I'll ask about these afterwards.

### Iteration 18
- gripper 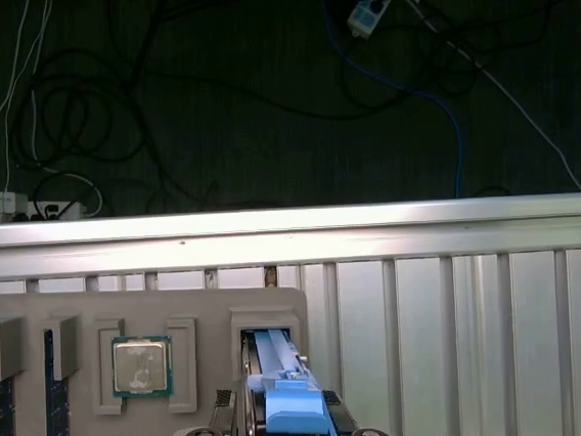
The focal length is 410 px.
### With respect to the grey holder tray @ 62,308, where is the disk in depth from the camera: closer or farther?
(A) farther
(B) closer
B

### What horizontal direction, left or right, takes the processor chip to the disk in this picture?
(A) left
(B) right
B

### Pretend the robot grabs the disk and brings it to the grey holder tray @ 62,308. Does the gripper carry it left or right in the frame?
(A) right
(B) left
B


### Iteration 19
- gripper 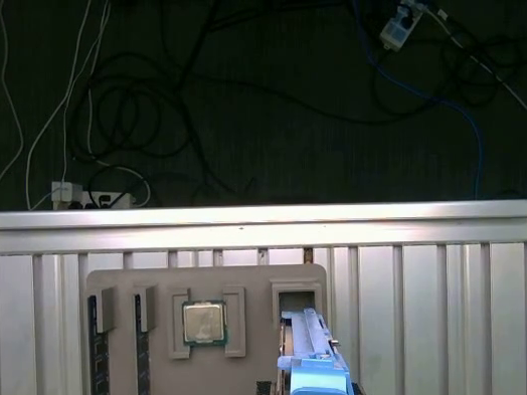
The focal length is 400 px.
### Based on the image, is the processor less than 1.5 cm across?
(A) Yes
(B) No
B

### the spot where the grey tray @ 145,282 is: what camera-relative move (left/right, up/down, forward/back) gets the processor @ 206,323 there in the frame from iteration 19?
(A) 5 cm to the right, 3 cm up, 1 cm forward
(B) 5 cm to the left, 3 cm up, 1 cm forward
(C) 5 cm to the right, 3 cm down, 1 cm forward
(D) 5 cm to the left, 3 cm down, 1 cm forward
B

